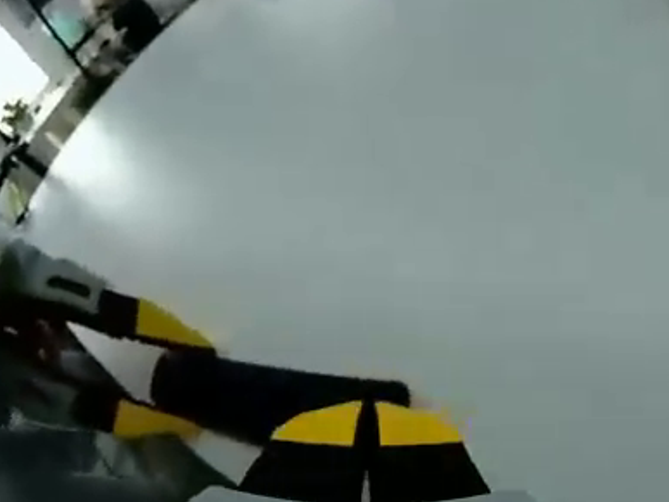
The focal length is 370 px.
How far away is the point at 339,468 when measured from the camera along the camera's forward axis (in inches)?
2.87

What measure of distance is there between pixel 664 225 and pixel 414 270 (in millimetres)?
130

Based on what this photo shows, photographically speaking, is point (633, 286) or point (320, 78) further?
point (320, 78)

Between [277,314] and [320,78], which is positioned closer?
[277,314]

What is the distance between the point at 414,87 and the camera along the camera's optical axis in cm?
23.6

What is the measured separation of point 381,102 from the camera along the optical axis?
0.791ft

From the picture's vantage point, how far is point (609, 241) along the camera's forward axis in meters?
0.133

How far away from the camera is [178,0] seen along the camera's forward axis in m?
2.118

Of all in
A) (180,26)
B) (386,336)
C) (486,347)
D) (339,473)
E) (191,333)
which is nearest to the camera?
(339,473)

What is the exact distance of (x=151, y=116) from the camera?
44.1 centimetres

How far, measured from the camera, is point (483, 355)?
13.9 cm

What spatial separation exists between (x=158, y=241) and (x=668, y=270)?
0.338m

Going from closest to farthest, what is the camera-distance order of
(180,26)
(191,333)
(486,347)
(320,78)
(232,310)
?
(486,347) → (191,333) → (232,310) → (320,78) → (180,26)

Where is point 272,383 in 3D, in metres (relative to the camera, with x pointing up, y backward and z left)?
(-0.064, -0.167, 0.031)

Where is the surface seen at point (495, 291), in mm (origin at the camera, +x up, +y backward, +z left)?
(-19, -149, -70)

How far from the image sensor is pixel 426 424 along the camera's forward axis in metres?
0.088

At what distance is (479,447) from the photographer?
122mm

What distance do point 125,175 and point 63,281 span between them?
270 mm

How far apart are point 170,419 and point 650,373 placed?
0.224 m

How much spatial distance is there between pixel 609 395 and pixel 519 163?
12.5 cm

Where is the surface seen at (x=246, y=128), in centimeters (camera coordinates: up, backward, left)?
(10.5, -30.0, 7.8)

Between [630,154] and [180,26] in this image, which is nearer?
[630,154]

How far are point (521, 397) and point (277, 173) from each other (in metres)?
0.203
